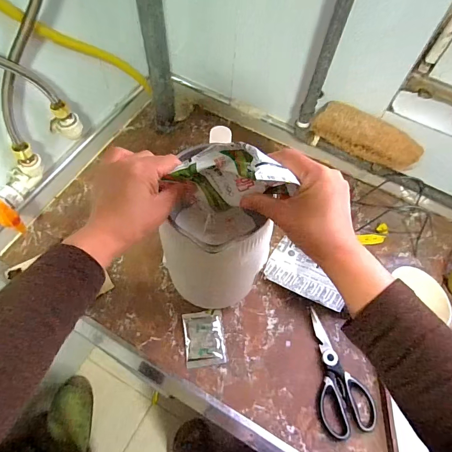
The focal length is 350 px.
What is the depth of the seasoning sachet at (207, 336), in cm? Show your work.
Edge pixels: (200, 311), (207, 366)
Physical size ~ 9.3 cm
Size in pixels = sqrt((207 - 200)**2 + (366 - 311)**2) = 55 px
Depth = focal length * physical size / size in pixels = 350 * 9.3 / 55 = 59.2 cm
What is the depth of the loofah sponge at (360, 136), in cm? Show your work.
Edge pixels: (316, 113), (418, 161)
Physical size ~ 20.2 cm
Size in pixels = sqrt((418 - 316)**2 + (161 - 113)**2) = 113 px
Depth = focal length * physical size / size in pixels = 350 * 20.2 / 113 = 62.6 cm
